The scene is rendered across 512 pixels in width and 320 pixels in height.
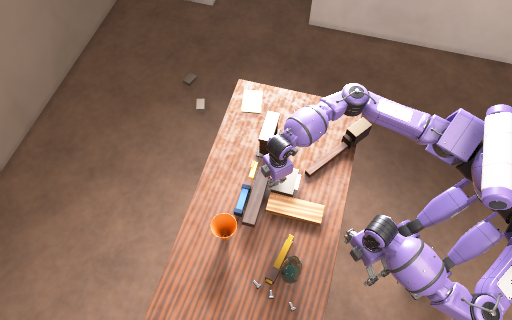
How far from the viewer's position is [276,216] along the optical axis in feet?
5.438

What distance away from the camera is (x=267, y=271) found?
1545 millimetres

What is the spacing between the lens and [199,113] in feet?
9.471

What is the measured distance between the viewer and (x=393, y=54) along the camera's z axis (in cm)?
318.8

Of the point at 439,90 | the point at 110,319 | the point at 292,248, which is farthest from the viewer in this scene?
the point at 439,90

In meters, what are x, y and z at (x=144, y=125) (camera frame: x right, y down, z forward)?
(-0.748, -0.231, 2.831)

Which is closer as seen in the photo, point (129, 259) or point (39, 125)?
point (129, 259)

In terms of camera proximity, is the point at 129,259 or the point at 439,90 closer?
the point at 129,259

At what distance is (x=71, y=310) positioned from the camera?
7.270 ft

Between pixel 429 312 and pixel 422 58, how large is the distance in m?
1.859

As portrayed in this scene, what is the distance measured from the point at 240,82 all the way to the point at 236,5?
170.4cm

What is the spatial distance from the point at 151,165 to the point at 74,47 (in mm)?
1150

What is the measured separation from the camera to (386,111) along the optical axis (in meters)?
1.465

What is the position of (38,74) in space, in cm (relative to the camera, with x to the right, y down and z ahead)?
(-142.5, -56.0, 276.4)

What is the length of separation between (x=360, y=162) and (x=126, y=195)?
4.836ft

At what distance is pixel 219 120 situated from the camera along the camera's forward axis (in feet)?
9.375

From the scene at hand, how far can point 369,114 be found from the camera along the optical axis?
1490mm

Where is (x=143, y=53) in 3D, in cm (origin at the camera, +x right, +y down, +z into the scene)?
(-84.6, -80.1, 317.2)

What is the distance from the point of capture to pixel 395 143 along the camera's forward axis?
2773 millimetres

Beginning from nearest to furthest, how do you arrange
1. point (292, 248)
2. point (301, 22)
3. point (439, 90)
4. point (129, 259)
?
point (292, 248) < point (129, 259) < point (439, 90) < point (301, 22)

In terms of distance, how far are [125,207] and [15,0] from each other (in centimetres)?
134.8

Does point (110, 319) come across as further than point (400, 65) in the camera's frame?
No

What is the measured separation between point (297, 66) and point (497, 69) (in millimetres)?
1478
